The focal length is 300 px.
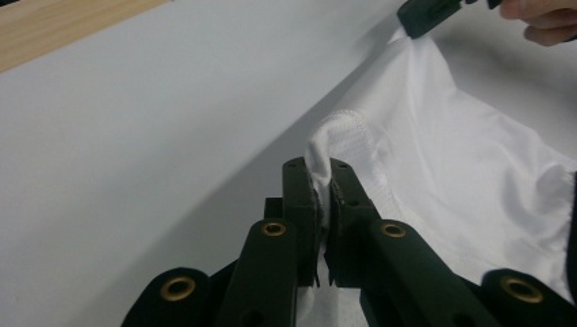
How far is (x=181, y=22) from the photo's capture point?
23.8 cm

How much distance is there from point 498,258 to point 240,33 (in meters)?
0.24

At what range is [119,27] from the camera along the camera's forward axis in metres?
0.22

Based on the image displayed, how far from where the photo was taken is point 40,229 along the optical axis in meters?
0.14

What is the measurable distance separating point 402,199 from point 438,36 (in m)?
0.19

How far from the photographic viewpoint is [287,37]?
0.24 metres

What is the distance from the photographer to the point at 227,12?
0.829 feet

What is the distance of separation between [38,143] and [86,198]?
0.155ft

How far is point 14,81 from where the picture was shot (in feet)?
0.61

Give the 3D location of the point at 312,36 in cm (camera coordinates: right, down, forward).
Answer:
(2.2, -10.8, 25.1)

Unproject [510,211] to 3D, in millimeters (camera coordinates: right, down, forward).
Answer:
(151, 33, 197)

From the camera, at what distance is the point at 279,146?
188 millimetres

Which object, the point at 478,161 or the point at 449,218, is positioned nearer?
the point at 449,218

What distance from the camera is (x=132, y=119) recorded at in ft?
0.60

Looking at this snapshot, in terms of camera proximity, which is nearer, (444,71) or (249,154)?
(249,154)

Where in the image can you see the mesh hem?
(343,146)

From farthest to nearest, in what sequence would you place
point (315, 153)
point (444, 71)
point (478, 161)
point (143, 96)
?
1. point (444, 71)
2. point (478, 161)
3. point (143, 96)
4. point (315, 153)

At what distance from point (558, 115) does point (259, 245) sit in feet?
1.00
